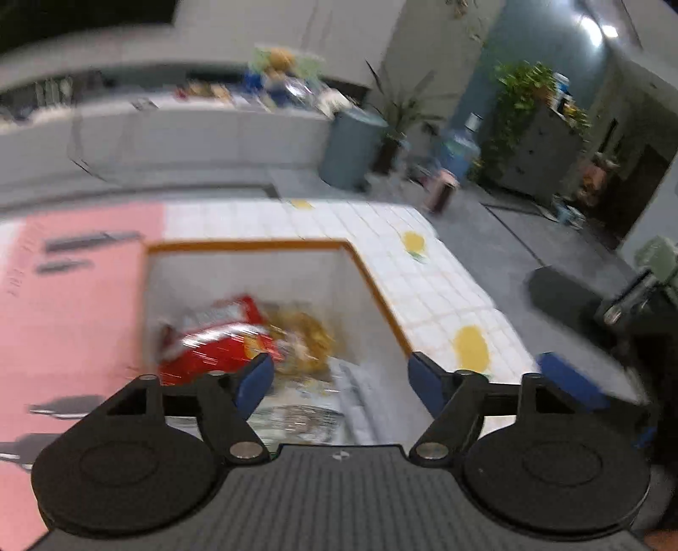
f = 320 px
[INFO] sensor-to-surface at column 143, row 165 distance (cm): 119
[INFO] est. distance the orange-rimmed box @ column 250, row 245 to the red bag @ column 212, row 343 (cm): 10
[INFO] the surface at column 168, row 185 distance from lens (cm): 117
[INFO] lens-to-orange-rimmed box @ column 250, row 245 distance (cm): 28
